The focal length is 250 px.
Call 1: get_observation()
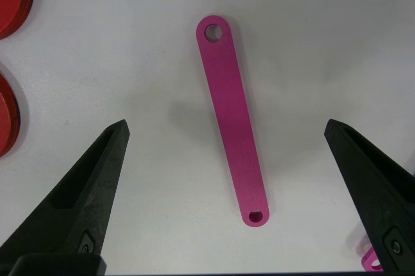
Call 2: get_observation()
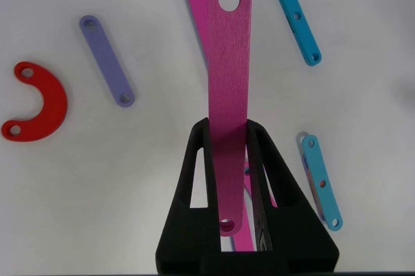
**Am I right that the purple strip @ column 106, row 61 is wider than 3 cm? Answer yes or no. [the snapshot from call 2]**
no

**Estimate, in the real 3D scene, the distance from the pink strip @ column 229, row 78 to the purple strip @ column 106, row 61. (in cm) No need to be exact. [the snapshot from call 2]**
16 cm

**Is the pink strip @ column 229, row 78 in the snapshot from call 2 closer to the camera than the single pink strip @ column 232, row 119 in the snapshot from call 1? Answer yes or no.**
yes

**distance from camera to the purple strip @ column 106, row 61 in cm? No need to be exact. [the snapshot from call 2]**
23 cm

